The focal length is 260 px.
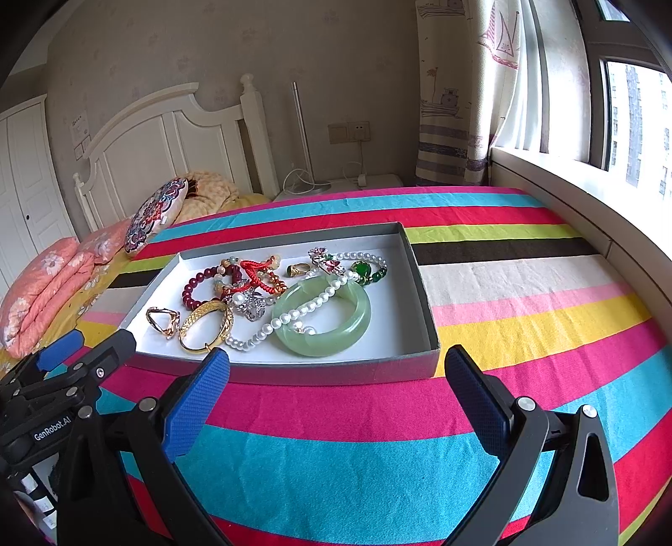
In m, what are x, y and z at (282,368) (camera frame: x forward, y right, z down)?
(0.152, -0.035, 0.057)

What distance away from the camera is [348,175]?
3.526 feet

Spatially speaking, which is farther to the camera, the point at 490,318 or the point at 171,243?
the point at 171,243

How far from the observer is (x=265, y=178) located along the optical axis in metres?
1.057

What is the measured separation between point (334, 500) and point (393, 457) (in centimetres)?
4.2

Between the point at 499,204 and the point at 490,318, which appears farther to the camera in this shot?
the point at 499,204

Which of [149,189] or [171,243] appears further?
[149,189]

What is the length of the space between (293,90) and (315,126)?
19.6 cm

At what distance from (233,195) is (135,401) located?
41.54 inches

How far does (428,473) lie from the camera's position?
0.107 m

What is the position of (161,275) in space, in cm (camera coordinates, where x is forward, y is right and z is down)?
(27.0, -22.0, -0.3)

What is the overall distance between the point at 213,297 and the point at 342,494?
23.1cm

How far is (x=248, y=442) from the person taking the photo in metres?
0.135

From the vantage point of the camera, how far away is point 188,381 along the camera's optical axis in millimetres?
76

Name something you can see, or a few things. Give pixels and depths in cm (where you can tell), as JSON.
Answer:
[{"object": "pale green jade bangle", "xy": [323, 321]}, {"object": "small gold ring", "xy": [299, 270]}, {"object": "gold angular ring", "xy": [161, 321]}, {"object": "bright striped cloth", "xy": [504, 319], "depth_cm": 18.3}, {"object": "red cord bracelet", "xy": [260, 277]}, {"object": "gold bangle", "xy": [205, 326]}]

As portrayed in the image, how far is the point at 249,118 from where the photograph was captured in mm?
892

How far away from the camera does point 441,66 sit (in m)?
0.536

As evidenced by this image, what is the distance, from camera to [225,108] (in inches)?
34.28
